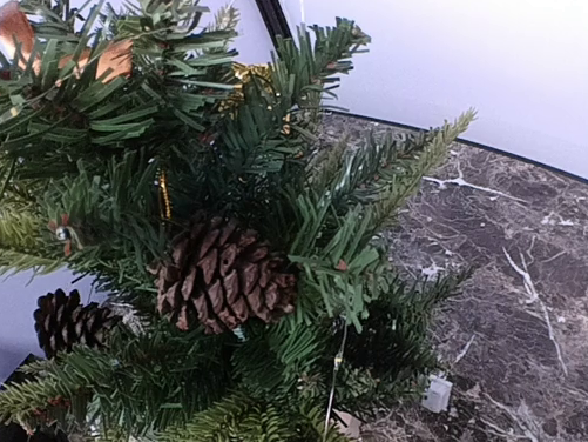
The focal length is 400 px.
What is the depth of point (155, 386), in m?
0.152
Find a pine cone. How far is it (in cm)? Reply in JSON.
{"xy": [224, 278], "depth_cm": 11.4}
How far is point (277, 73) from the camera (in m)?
0.131
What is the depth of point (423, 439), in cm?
33.1
